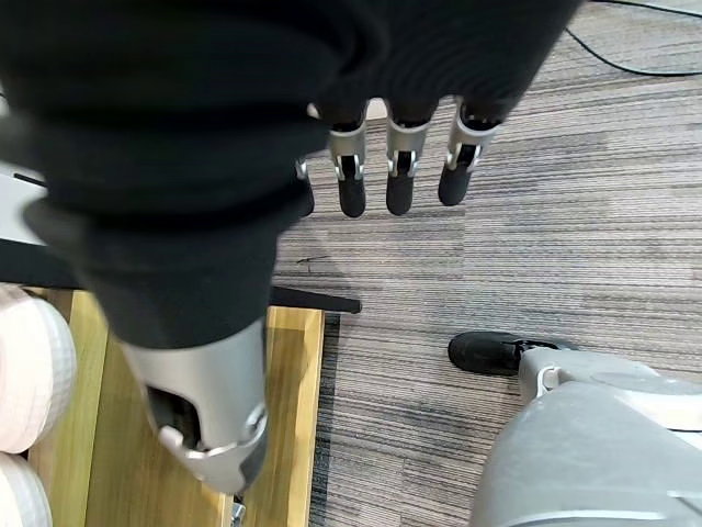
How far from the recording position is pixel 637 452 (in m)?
0.115

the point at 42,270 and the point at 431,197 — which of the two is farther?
the point at 431,197

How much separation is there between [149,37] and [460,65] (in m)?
0.052

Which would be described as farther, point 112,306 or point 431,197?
point 431,197

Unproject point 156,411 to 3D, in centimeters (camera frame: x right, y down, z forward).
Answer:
(-3.3, 2.4, 6.4)

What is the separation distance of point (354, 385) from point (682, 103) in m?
0.663

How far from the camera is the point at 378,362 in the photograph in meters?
0.612

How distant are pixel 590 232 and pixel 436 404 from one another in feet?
1.163

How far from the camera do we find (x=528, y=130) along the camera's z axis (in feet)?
1.864

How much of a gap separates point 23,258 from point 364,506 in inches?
23.81

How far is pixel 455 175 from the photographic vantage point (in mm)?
157

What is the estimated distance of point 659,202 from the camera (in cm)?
48.9

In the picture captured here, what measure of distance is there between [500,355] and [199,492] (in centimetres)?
43.2

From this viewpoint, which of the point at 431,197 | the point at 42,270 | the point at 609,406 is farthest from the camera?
the point at 431,197

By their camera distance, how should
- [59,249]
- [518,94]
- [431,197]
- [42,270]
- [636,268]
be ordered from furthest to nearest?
[431,197], [636,268], [42,270], [518,94], [59,249]

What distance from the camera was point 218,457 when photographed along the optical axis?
74 mm

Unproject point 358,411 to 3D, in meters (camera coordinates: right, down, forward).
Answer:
(0.041, 0.233, 0.614)

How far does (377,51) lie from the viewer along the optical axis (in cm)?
5.6

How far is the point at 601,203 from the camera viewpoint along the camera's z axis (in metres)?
0.516

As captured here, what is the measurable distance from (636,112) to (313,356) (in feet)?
2.021

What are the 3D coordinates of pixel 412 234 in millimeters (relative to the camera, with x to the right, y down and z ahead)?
(141, -83, 619)

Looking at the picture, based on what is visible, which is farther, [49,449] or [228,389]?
[49,449]

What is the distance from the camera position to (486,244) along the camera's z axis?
0.570 metres
